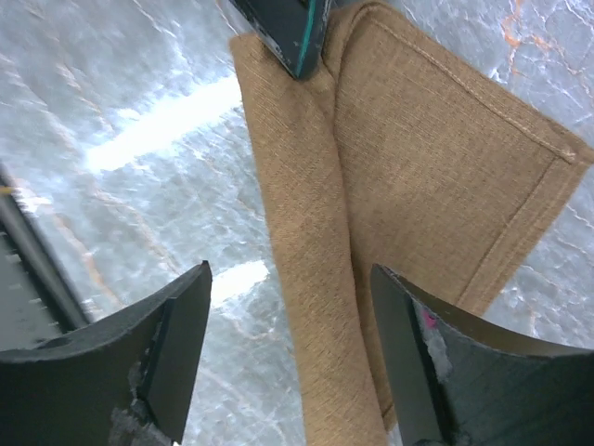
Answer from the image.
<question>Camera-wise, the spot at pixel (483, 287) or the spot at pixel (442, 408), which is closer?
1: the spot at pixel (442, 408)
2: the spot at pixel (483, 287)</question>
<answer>1</answer>
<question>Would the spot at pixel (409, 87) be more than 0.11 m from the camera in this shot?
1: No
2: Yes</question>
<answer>2</answer>
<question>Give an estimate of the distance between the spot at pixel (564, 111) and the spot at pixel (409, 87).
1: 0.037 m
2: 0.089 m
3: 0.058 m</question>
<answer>2</answer>
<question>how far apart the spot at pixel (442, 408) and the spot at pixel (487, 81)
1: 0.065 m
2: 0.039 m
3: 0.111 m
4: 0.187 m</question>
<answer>4</answer>
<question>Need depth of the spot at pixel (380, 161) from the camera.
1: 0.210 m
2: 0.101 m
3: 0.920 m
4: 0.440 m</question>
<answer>1</answer>
